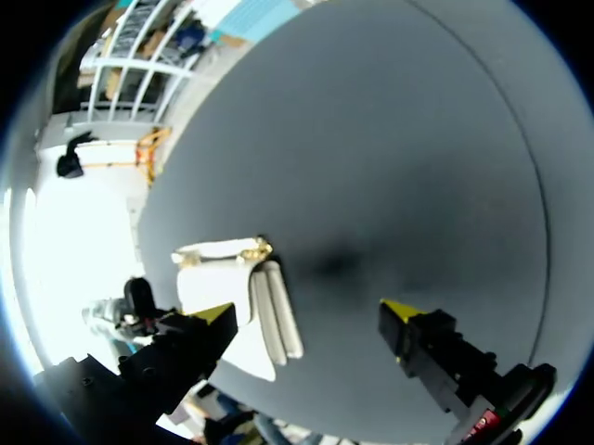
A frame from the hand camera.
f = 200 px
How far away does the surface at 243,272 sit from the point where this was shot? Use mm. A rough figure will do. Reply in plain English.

Its depth is about 183 mm.

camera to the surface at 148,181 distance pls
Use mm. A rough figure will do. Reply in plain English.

Depth: 2217 mm.

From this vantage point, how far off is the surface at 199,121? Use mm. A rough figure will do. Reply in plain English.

About 288 mm from the camera.

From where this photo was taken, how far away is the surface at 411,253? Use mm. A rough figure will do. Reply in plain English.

Approximately 142 mm.

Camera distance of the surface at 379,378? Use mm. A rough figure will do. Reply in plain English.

Its depth is about 164 mm.

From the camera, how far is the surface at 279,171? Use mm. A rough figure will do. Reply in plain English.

It's about 201 mm away.

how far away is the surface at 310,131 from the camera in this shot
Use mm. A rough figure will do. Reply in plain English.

That's 176 mm.

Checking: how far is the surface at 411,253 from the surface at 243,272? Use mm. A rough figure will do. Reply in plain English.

It's about 153 mm.

